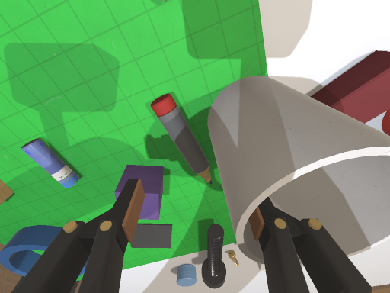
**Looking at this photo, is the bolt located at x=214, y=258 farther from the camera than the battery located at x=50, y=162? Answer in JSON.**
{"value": true}

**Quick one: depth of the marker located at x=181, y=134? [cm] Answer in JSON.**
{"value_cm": 13.5}

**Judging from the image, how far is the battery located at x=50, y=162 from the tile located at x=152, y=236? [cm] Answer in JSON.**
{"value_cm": 15.4}

